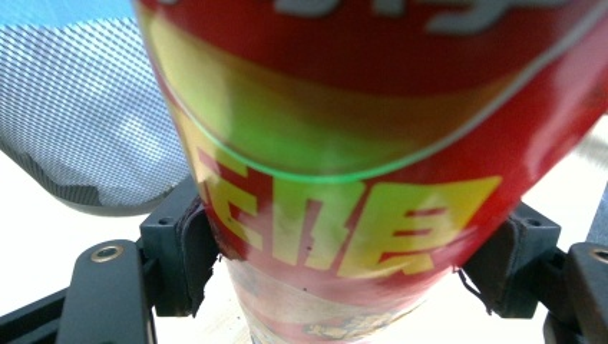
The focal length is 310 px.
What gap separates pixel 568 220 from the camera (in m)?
0.30

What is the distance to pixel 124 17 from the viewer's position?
0.17 m

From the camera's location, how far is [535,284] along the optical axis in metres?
0.07

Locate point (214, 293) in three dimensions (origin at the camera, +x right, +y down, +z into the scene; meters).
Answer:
(-0.068, 0.092, 0.235)

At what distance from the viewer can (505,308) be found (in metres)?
0.08

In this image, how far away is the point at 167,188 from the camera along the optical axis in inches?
10.54

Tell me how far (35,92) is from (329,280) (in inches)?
8.27

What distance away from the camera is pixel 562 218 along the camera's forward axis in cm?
30.4

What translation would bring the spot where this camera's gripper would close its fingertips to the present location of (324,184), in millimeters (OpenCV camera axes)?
(-7, -6, -69)

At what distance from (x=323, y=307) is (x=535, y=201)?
0.34 m

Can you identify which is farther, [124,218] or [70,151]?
[124,218]

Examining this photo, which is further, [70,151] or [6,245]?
[6,245]

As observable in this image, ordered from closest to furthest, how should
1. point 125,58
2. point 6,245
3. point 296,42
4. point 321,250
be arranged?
point 296,42
point 321,250
point 125,58
point 6,245

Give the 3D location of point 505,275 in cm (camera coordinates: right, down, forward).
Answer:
(4.8, 2.5, 7.4)

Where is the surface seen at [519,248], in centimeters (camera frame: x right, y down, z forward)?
(4.9, 1.7, 7.0)

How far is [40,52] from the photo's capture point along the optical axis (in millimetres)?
164

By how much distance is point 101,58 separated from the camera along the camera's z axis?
174 millimetres

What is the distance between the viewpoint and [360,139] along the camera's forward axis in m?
0.04

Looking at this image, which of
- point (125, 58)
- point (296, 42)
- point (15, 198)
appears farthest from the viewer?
point (15, 198)

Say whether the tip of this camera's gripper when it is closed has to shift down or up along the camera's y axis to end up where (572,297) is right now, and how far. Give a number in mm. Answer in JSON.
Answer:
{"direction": "down", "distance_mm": 17}

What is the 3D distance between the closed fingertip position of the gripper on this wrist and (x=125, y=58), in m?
0.15

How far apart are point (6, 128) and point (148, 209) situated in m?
0.11

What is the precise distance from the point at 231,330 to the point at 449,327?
0.16 meters

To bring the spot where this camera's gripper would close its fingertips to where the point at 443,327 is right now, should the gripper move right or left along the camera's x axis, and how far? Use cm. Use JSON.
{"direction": "right", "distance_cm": 9.5}

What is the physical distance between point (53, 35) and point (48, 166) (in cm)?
11.3

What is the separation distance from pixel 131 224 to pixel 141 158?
6.6 cm

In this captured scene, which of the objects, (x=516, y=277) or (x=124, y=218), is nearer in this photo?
(x=516, y=277)
